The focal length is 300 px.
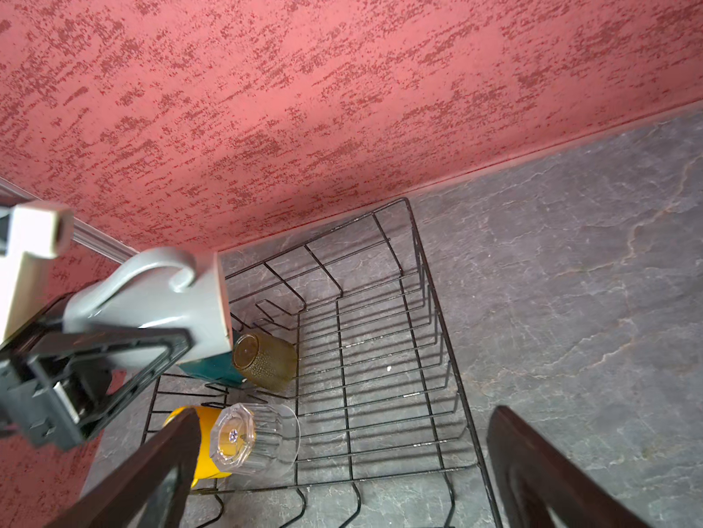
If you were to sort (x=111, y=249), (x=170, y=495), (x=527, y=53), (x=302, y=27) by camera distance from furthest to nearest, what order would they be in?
(x=111, y=249) > (x=527, y=53) > (x=302, y=27) > (x=170, y=495)

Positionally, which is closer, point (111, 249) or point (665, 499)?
point (665, 499)

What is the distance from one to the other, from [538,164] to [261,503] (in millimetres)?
620

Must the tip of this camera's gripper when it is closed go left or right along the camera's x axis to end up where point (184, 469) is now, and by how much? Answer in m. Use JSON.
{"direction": "left", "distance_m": 0.047}

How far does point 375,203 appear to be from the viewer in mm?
584

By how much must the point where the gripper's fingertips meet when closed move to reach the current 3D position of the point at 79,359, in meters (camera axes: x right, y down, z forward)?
(-0.162, 0.005, 0.077)

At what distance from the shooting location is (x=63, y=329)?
19.9cm

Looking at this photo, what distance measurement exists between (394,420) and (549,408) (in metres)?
0.175

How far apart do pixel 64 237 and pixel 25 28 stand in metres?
0.360

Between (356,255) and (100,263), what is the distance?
2.234 feet

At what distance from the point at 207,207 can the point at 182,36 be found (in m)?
0.327

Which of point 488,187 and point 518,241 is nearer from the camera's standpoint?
point 518,241

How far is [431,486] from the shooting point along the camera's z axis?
34.5 centimetres

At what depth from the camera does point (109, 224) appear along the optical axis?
0.687 metres

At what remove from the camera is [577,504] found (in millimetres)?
64

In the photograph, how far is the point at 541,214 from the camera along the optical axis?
429 mm

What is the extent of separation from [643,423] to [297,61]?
0.529 metres

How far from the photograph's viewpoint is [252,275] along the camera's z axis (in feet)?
2.114

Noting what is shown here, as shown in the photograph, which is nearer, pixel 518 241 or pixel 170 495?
pixel 170 495

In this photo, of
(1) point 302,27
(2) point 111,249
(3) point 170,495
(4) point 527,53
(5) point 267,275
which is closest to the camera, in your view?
(3) point 170,495

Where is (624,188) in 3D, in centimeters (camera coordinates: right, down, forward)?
(35.3, -9.1, 39.7)

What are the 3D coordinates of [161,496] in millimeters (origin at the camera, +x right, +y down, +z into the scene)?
(-53, 60, 80)

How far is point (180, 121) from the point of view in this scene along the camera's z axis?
1.479 ft

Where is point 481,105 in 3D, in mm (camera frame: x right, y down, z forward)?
(186, -213, 429)

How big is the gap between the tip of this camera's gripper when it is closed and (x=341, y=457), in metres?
0.360

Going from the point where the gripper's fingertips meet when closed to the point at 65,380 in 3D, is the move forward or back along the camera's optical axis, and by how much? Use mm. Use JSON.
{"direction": "forward", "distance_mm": 75}

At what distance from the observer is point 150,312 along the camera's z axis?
0.195 metres
